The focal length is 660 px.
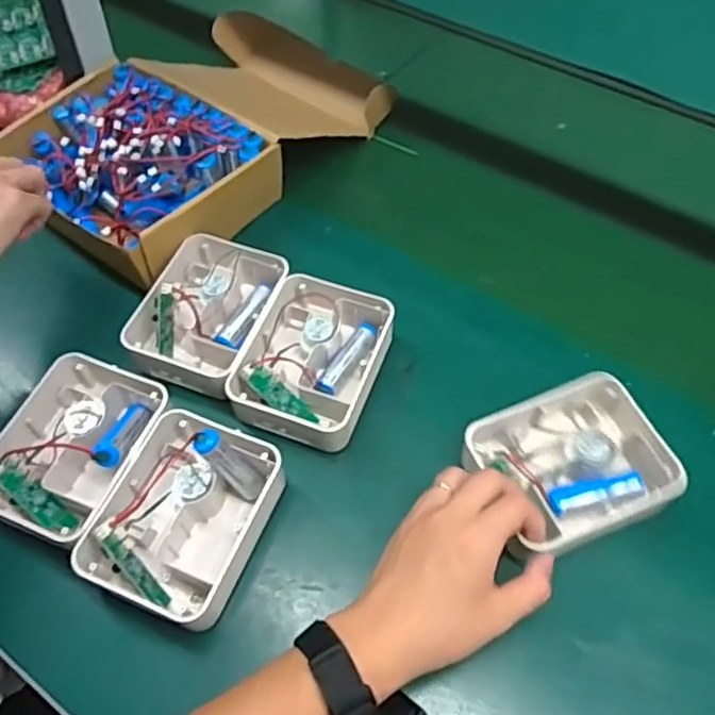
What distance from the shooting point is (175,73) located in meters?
0.757

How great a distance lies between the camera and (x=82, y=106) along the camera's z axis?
0.628m

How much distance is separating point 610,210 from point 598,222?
0.093 ft

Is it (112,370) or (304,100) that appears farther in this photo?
(304,100)

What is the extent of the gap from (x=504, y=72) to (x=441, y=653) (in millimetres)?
749

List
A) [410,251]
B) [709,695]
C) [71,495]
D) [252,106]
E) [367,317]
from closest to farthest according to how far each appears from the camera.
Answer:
1. [709,695]
2. [71,495]
3. [367,317]
4. [410,251]
5. [252,106]

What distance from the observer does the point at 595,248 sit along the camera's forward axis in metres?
0.663

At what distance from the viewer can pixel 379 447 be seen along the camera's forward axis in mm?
520

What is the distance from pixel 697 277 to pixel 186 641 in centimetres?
55.5

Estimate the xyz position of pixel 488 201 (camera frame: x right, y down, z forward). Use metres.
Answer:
(0.138, -0.164, 0.693)

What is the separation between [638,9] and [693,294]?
0.504 meters

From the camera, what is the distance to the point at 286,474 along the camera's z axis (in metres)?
0.494

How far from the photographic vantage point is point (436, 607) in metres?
0.378

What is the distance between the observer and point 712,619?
1.425ft

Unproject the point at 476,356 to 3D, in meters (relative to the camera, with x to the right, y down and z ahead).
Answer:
(0.103, 0.000, 0.571)

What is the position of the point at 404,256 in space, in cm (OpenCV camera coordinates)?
(4.7, -9.9, 64.8)

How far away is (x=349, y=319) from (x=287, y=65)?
424 millimetres

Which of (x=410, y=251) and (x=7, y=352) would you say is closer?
(x=7, y=352)

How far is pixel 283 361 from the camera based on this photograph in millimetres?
520

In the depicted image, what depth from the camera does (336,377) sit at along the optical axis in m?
0.524

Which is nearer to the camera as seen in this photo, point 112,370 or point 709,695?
point 709,695

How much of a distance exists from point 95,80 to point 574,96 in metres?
0.576

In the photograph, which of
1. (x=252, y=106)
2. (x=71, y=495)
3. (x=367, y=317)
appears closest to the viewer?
(x=71, y=495)
